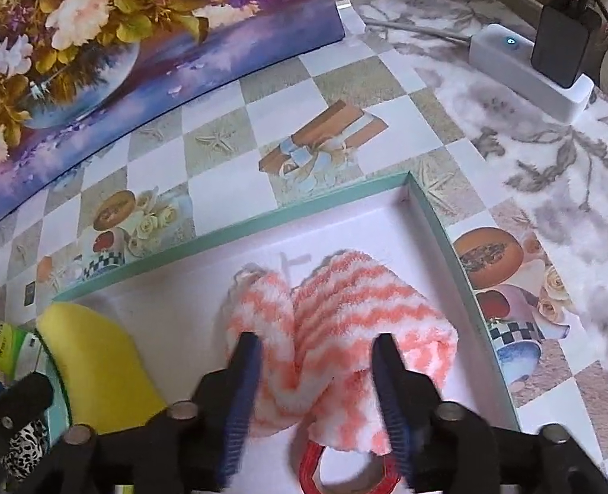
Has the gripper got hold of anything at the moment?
It doesn't appear to be gripping anything; its two dark fingers are apart in front of the striped cloth.

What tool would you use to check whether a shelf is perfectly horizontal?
A spirit level

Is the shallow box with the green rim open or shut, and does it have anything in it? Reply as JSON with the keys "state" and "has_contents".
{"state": "open", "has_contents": true}

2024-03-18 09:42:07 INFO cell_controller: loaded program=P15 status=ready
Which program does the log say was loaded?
P15

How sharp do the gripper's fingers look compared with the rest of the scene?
The fingers look dark and blurry, while the things beyond them are clearer.

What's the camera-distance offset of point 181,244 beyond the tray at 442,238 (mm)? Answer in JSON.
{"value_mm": 40}

